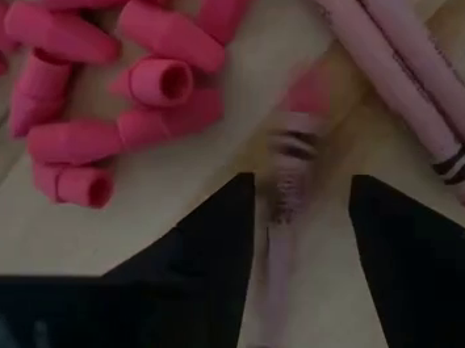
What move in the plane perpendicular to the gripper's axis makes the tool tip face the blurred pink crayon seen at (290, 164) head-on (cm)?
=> The move is 0.5 cm to the left and 1.0 cm up.
